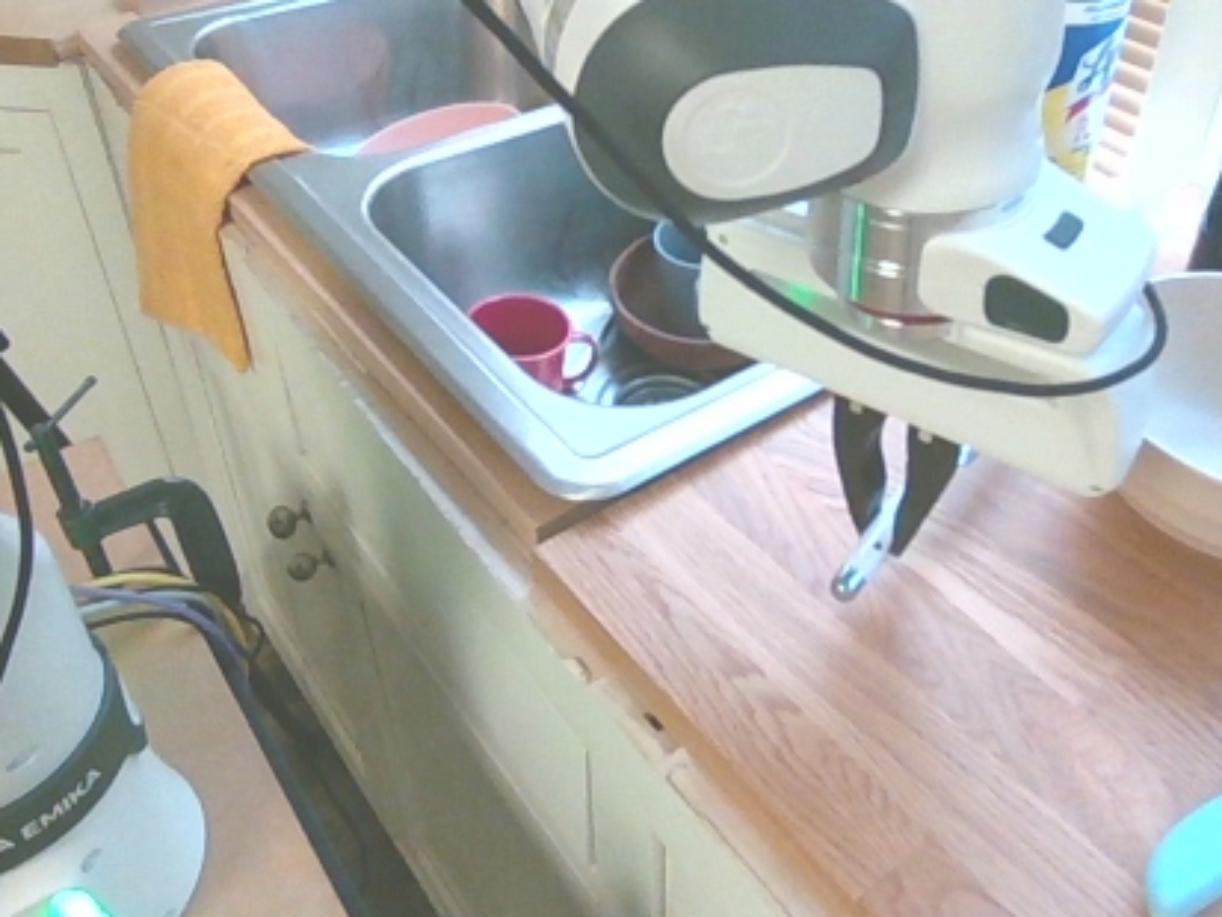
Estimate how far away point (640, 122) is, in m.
0.351
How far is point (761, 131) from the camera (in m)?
0.356
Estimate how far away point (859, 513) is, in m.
0.565
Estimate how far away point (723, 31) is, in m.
0.340
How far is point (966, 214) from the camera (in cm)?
40.8
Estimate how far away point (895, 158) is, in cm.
37.9
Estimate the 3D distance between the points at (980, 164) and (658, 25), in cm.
13.0
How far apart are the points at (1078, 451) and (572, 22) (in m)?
0.251
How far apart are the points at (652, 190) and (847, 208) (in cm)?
9.0
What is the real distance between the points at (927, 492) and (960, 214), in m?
0.166
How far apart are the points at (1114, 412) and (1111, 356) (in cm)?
2.1
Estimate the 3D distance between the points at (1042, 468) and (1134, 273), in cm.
9.2
